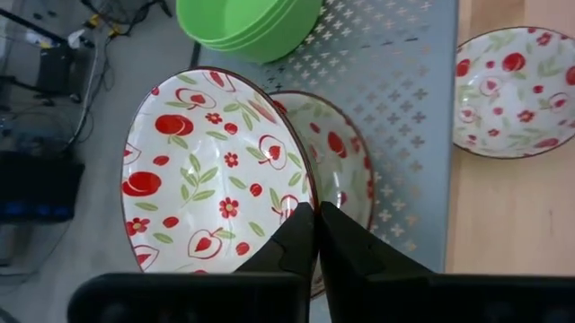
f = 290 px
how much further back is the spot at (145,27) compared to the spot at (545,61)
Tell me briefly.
by 1.9 meters
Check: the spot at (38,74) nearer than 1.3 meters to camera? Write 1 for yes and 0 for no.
0
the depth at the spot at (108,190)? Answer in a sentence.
The spot at (108,190) sits about 2.0 meters away.
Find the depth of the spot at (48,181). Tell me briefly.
2.0 meters, roughly.
